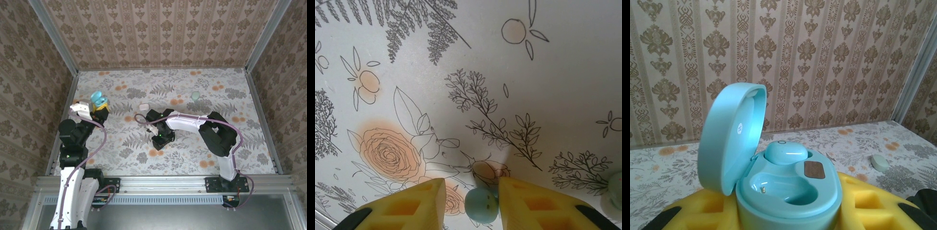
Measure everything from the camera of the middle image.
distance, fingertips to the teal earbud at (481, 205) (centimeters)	1.0
